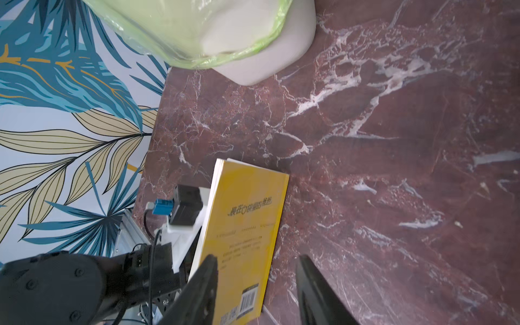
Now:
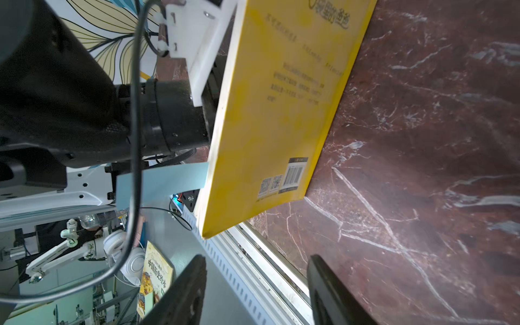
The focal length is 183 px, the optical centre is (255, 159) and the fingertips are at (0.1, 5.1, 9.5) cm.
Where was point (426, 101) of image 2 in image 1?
[338, 253]
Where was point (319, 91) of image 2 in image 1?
[259, 240]
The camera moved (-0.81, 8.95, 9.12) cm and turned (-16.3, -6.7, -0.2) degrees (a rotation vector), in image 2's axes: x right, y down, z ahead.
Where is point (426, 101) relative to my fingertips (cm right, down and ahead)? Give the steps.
In image 1: (338, 253)
Lens distortion: small, but non-square pixels can throw off triangulation
Depth by eye ≈ 15.2 cm
Right of the camera ≈ 14.3 cm
Down from the camera ≈ -4.5 cm
From the fingertips = (right, down, depth) − fingertips = (14.3, -4.5, 15.2) − (0.1, 5.1, 9.5) = (14.2, -9.6, 5.7) cm
If I closed now, would that point be between the fingertips? no
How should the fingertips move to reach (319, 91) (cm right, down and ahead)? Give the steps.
In image 1: (259, 240)
Lens distortion: small, but non-square pixels can throw off triangulation
Depth by eye ≈ 16.6 cm
Right of the camera ≈ 5.8 cm
Down from the camera ≈ -5.8 cm
From the fingertips = (right, down, depth) − fingertips = (5.8, -5.8, 16.6) − (0.1, 5.1, 9.5) = (5.7, -10.9, 7.1) cm
If I closed now, would that point be between the fingertips? no
